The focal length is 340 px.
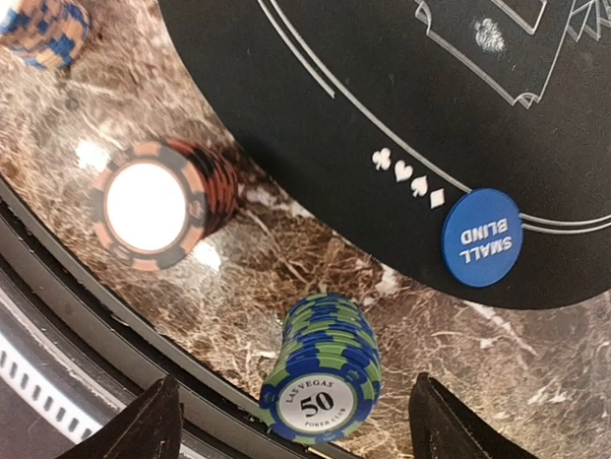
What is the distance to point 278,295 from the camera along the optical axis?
0.508 ft

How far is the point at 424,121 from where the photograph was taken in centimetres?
14.4

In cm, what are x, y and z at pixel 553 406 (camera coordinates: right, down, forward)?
(18.4, 13.0, 17.9)

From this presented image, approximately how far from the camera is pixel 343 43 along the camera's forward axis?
0.450 feet

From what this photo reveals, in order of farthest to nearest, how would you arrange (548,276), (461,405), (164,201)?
(548,276), (164,201), (461,405)

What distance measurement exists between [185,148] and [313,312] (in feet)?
0.256

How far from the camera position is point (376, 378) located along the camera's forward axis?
10.7 centimetres

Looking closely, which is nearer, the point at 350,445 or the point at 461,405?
the point at 461,405

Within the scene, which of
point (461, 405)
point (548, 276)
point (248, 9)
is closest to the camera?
point (461, 405)

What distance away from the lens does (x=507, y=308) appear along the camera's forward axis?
16.1 cm

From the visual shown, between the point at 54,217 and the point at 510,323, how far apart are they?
0.257 m

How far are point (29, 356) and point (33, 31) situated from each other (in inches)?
7.20

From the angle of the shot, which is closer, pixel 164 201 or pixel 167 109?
pixel 164 201

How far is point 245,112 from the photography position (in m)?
0.140

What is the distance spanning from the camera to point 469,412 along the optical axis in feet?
0.225

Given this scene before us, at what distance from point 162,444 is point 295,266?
0.095 meters

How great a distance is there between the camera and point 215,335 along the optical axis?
0.156 m

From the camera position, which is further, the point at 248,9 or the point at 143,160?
the point at 248,9

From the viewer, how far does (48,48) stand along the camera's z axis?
0.361 feet

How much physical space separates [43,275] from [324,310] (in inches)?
6.02

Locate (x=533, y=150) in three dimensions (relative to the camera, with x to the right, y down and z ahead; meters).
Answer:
(0.122, -0.042, 0.149)

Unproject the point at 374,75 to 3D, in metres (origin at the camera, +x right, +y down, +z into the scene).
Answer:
(0.032, -0.070, 0.140)

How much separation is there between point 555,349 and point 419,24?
211mm
